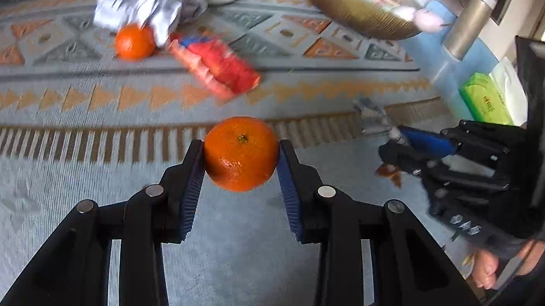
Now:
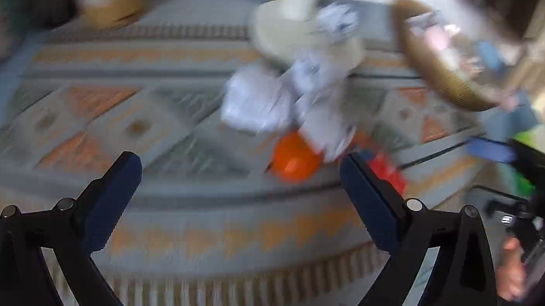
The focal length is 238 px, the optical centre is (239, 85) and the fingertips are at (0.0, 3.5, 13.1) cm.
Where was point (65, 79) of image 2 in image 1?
[10, 21]
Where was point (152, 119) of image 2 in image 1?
[54, 32]
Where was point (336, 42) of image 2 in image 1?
out of view
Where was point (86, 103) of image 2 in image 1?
[18, 31]
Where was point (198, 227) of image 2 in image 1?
[53, 90]
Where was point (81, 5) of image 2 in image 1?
out of view
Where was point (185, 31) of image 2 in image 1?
out of view
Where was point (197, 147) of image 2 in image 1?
[75, 45]
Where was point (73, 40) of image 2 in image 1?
out of view
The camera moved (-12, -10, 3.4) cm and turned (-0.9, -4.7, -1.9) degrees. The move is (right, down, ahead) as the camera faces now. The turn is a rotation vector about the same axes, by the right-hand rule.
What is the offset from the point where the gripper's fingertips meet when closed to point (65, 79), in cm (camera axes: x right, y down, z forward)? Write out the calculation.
Match in image 1: (10, 21)
Lens distortion: too large to triangulate
Depth ≈ 20.4 cm
Right of the camera ≈ -18.6 cm
Down from the camera ≈ -0.6 cm
From the fingertips = (right, down, depth) - fingertips = (-18.6, -0.6, 20.4) - (0.0, 3.5, 13.1) = (-18.6, -4.1, 7.3) cm
Is that point where the fingertips would close? no
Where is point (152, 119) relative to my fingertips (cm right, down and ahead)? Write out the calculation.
Match in image 1: (54, 32)
Lens distortion: too large to triangulate
Depth ≈ 19.3 cm
Right of the camera ≈ -7.5 cm
Down from the camera ≈ 2.9 cm
From the fingertips = (right, down, depth) - fingertips = (-7.5, 2.9, 19.3) - (0.0, 3.5, 13.1) = (-7.5, -0.6, 6.2) cm
Is that point where the fingertips would close? no
